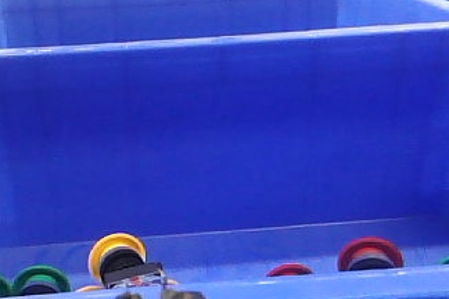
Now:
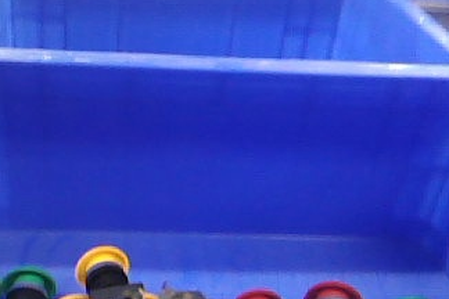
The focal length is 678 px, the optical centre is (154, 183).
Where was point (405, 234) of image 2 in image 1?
[437, 209]
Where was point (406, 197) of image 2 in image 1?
[432, 166]
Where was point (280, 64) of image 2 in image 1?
[280, 35]
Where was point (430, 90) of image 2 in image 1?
[439, 44]
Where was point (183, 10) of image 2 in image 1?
[180, 33]
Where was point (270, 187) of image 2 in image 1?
[287, 169]
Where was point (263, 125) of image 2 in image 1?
[271, 100]
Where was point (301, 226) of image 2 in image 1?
[325, 210]
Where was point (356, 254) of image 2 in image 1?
[388, 232]
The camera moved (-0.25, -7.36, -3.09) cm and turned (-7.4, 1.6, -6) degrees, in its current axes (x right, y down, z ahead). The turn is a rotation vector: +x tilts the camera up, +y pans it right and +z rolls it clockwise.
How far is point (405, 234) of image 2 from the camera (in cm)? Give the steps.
Match in image 1: (437, 209)
Lens distortion: small
Without the rotation = (437, 209) rotated by (7.4, -1.6, 6) degrees = (416, 150)
Parallax in y = 150 - 234 = -84 px
Pixels from centre = 150 - 183 = -33 px
Depth = (focal length * move down - pixels from centre * move ahead) / parallax = (678 * (-7.36) - (-33) * (-3.09)) / (-84) = (-4990.08 - 101.97) / (-84) = -5092.05 / (-84) = 60.6 cm
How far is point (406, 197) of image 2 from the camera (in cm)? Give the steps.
Match in image 1: (432, 166)
Lens distortion: small
Without the rotation = (432, 166) rotated by (7.4, -1.6, 6) degrees = (417, 107)
Parallax in y = 107 - 197 = -90 px
Pixels from centre = 107 - 183 = -76 px
Depth = (focal length * move down - pixels from centre * move ahead) / parallax = (678 * (-7.36) - (-76) * (-3.09)) / (-90) = (-4990.08 - 234.84) / (-90) = -5224.92 / (-90) = 58.1 cm
